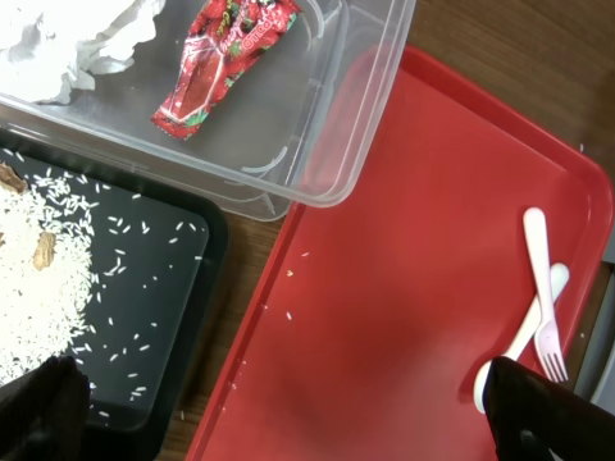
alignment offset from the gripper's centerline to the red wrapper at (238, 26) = 33 millimetres to the left / 74 millimetres up.
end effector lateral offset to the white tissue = 160 millimetres to the left.
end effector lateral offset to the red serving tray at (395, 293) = 91 millimetres to the right.
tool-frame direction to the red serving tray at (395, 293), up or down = Down.
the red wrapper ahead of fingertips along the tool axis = 253 millimetres.
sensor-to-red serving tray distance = 347 millimetres.
